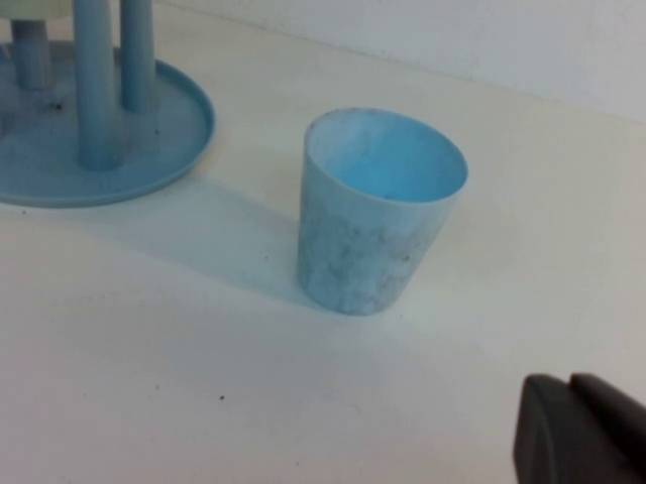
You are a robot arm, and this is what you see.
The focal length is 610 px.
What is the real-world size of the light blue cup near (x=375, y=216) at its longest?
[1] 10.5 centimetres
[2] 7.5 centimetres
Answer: 1
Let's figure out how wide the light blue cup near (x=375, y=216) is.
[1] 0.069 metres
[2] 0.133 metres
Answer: 1
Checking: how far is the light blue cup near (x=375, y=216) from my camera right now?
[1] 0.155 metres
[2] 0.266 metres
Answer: 2
